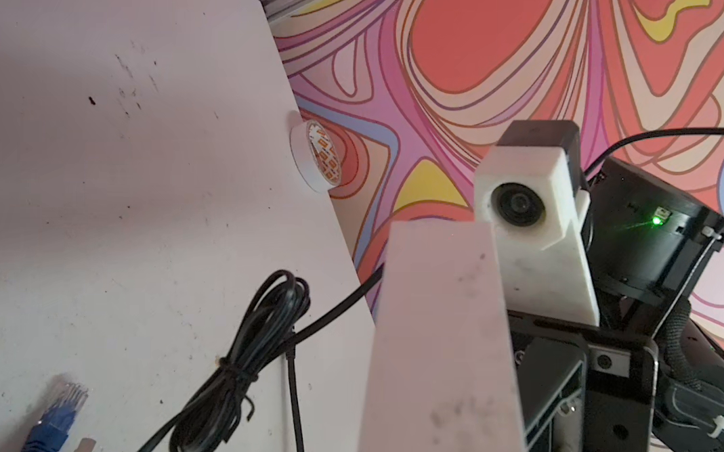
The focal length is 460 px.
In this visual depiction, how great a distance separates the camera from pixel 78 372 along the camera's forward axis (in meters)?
0.280

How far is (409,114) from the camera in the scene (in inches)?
26.90

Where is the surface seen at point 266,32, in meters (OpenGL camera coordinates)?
(-0.125, 0.249, -0.650)

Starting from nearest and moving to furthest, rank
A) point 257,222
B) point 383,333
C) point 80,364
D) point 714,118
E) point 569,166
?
point 383,333 → point 569,166 → point 80,364 → point 257,222 → point 714,118

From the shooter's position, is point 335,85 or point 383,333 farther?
point 335,85

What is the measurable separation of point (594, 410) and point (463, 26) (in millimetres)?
583

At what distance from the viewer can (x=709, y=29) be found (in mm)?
537

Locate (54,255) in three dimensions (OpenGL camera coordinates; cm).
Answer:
(-17.0, -1.5, -29.1)

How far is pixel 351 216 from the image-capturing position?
2.398 ft

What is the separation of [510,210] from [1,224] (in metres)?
0.263

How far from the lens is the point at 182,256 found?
0.377 m

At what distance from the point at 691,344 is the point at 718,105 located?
46.4 cm

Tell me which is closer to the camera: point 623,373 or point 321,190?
point 623,373

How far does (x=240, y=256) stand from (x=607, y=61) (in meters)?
0.529

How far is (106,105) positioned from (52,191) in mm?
85

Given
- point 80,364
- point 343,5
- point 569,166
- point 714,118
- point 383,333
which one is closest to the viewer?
point 383,333

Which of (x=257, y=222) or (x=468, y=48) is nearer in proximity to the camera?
(x=257, y=222)

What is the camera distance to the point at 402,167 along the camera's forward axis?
695 millimetres

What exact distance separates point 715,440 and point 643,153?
0.441 m

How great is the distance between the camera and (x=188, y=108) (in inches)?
17.39

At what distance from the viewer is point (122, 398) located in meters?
0.297

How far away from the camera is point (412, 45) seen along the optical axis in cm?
67.3

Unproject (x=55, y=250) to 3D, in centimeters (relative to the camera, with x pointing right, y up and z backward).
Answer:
(-17.0, -1.3, -29.3)
